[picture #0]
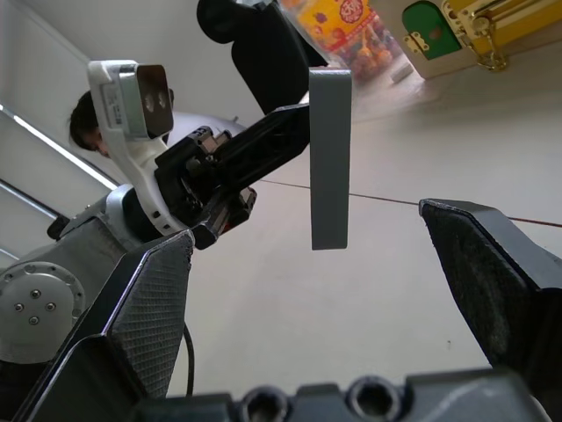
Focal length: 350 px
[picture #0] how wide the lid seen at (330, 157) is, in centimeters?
1.5 centimeters
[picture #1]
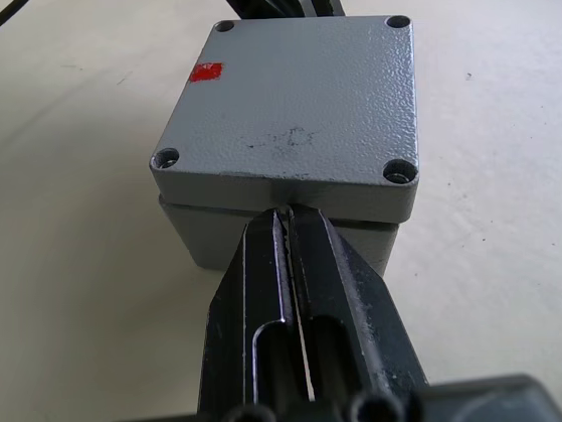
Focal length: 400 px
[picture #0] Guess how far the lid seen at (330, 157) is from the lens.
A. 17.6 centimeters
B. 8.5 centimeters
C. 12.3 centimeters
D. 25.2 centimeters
C. 12.3 centimeters
